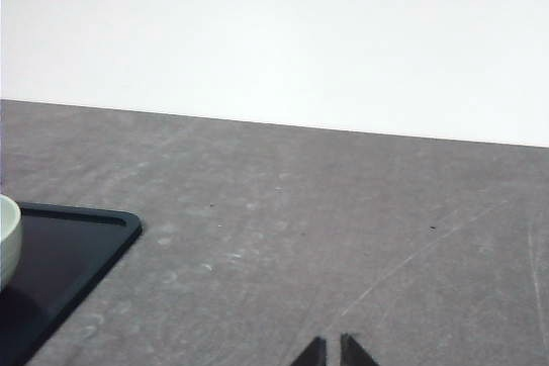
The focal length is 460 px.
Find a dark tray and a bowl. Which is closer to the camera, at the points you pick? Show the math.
Dark tray: at (73, 245), depth: about 38.2 cm
Bowl: at (10, 211), depth: about 31.7 cm
Compare the depths: 31.7 < 38.2
Closer: bowl
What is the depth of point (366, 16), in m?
0.618
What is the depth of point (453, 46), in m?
0.628
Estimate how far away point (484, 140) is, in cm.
69.1
